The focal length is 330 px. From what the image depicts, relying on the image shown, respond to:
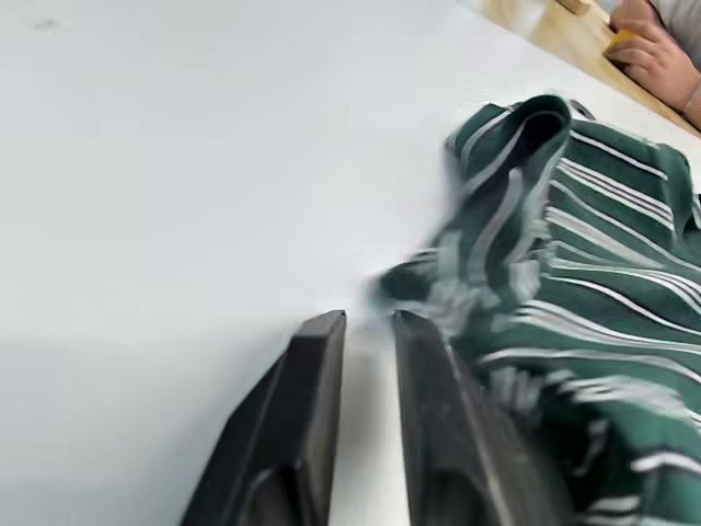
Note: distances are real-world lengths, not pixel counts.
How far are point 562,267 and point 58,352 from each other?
0.183m

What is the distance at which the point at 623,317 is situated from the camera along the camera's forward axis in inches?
5.61

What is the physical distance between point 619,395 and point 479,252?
6.5 cm

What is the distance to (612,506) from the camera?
91mm

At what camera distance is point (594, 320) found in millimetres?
136

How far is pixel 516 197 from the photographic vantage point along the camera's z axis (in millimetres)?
138

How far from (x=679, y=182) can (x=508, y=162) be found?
150mm

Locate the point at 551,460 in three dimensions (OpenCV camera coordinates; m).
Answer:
(0.059, 0.054, 0.102)

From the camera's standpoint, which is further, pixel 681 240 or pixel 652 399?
pixel 681 240

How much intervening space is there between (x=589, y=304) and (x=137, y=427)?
166mm

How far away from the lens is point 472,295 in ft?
0.415

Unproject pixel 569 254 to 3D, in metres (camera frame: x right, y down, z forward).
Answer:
(0.103, -0.015, 0.163)

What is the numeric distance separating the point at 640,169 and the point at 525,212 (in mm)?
135

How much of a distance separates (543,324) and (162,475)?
0.130 m

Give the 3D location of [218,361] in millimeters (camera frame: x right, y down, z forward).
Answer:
(-40, 22, 95)

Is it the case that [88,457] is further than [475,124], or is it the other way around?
[475,124]

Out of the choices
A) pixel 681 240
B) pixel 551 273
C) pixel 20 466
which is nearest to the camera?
pixel 20 466

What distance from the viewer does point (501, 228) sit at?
136 millimetres

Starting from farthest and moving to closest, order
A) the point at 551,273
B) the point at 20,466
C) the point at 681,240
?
the point at 681,240 → the point at 551,273 → the point at 20,466

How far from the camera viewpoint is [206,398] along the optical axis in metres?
0.090

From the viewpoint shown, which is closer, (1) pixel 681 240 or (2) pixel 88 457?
(2) pixel 88 457

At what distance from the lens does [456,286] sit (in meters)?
0.127

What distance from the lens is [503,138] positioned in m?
0.154
